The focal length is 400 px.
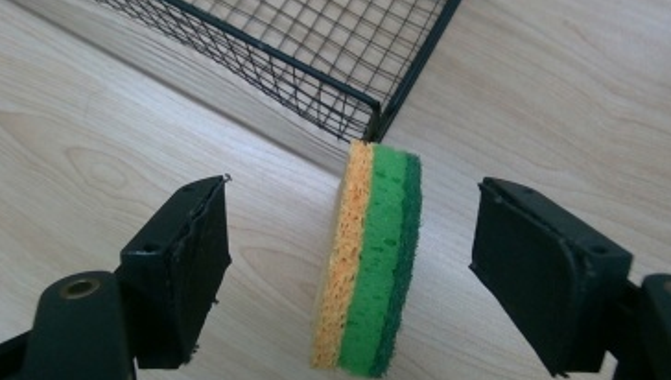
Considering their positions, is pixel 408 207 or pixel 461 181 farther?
pixel 461 181

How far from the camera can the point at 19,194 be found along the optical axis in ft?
0.756

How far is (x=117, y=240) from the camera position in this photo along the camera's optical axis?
8.93 inches

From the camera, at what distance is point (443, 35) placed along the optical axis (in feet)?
0.839

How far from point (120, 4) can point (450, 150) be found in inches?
9.20

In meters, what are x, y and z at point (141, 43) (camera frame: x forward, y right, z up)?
(0.251, -0.127, 0.096)

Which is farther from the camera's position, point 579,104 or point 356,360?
point 579,104

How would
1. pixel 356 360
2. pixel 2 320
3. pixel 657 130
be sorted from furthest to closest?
1. pixel 657 130
2. pixel 2 320
3. pixel 356 360

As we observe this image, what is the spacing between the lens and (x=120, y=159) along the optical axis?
0.236m

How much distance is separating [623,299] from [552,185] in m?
0.185

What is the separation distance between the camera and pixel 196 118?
0.795 ft

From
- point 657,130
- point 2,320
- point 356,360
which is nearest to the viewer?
point 356,360

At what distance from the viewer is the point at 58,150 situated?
0.236 meters

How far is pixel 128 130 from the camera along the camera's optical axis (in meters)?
0.240

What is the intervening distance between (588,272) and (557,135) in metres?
0.202

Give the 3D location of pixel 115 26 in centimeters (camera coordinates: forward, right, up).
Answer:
(25.3, -14.6, 10.8)

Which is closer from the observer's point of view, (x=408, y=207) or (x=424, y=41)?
(x=408, y=207)

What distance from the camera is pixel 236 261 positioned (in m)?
0.225

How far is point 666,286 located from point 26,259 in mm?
280

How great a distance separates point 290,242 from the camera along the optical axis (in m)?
0.228

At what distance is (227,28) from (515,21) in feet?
0.624

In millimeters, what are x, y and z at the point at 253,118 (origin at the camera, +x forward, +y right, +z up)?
(243, -50, 44)

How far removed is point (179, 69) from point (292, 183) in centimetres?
10.5
